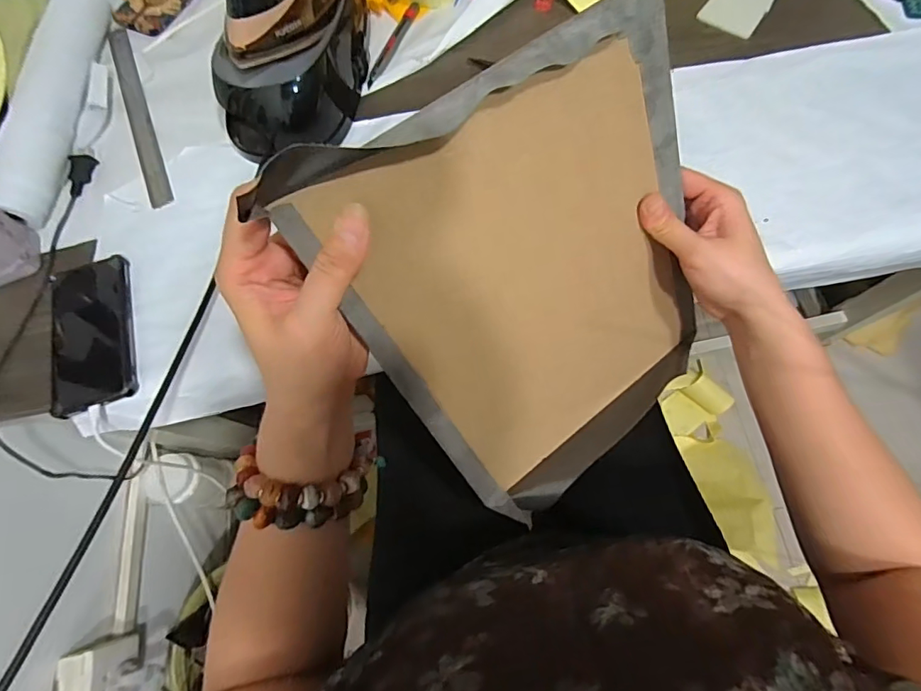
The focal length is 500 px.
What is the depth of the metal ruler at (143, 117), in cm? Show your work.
Opposite edges: (112, 23), (164, 206)
Actual size ≈ 24.7 cm
Size in pixels = √((164 − 112)² + (206 − 23)²) = 190 px
Depth = focal length × actual size ÷ size in pixels = 500 × 24.7 ÷ 190 = 65.0 cm
